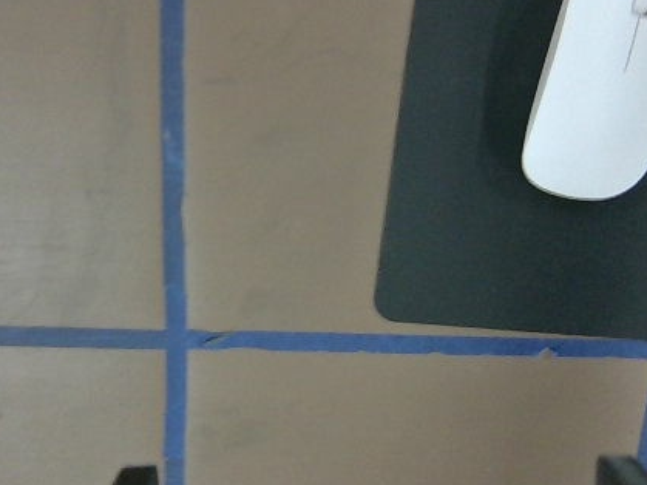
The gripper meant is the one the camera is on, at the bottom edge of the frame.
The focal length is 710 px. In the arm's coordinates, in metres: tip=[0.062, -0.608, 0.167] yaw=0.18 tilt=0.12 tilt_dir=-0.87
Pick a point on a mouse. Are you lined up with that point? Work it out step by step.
Mouse: pixel (623, 44)
Where the gripper would land: (324, 272)
Error right in the picture ~ 0.124 m
Error up in the picture ~ 0.099 m
Picture right, in the arm's axes = (cos(yaw), sin(yaw)) = (cos(0.18), sin(0.18)) = (0.984, 0.179)
Picture up, in the arm's axes = (-sin(yaw), cos(yaw)) = (-0.179, 0.984)
Move = error right * picture right + error up * picture up = 0.124 * (0.984, 0.179) + 0.099 * (-0.179, 0.984) = (0.104, 0.120) m
Goal = tip + move = (0.062, -0.608) + (0.104, 0.120) = (0.166, -0.488) m
Distance to move = sqrt(0.104**2 + 0.120**2) = 0.159 m
Lined up (within 0.02 m)? 0.159 >= 0.02, so no
